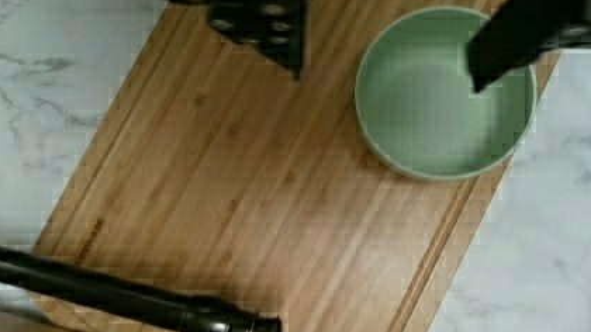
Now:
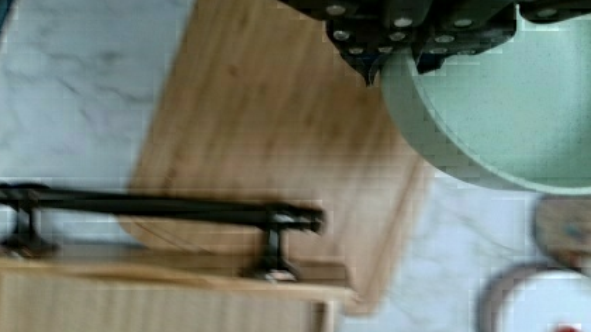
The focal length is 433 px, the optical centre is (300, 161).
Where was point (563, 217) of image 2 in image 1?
out of view
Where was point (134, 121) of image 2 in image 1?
[70, 149]
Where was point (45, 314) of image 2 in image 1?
out of view
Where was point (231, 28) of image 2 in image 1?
[208, 47]
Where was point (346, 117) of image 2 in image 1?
[341, 183]
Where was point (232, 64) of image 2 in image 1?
[202, 92]
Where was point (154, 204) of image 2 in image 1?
[39, 272]
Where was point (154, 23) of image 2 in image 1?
[118, 30]
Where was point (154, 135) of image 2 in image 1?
[86, 171]
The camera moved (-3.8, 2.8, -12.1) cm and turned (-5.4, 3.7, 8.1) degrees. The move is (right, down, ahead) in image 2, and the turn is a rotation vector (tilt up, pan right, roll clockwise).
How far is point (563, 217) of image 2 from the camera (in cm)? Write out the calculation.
In image 1: out of view, so can't triangulate
Depth by eye ≈ 39.9 cm
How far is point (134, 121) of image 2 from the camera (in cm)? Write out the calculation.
In image 1: (70, 149)
Lens distortion: small
Without the rotation = (70, 149) rotated by (5.4, -3.7, -8.1) degrees = (30, 143)
Shift in x = 30 − 134 = -104 px
Pixels from centre = 30 − 300 = -270 px
Depth = (focal length × move right − pixels from centre × move ahead) / shift = (433 × (-3.8) − (-270) × (-12.1)) / (-104) = (-1645.4 − 3267) / (-104) = -4912.4 / (-104) = 47.2 cm
